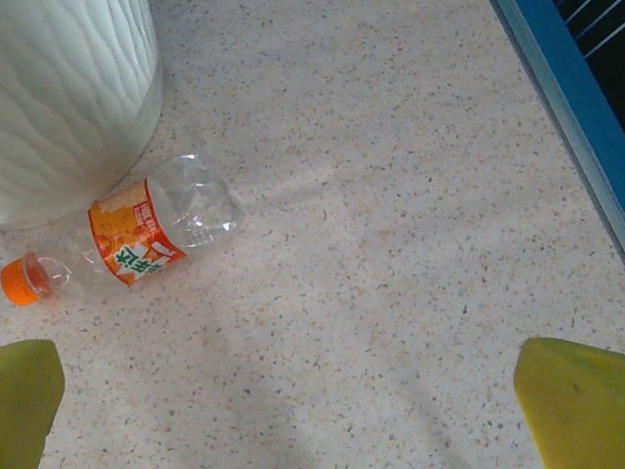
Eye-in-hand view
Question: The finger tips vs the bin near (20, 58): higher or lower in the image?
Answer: lower

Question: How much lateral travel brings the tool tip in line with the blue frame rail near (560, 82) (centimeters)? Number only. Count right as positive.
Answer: 24.2

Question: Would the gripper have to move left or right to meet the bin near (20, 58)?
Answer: left

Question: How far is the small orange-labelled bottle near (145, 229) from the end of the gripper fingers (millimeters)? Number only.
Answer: 200

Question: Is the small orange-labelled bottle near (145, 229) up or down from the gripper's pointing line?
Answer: down

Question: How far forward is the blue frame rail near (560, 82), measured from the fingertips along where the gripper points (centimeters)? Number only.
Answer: 33.2

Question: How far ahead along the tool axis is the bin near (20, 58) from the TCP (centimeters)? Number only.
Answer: 11.1

